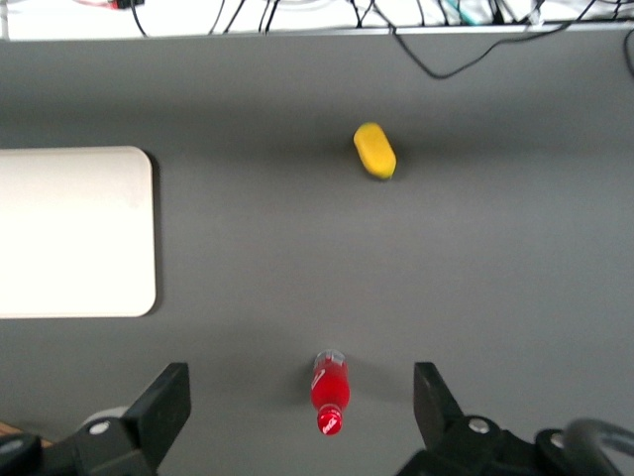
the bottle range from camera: 479 mm
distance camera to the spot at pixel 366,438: 610 mm
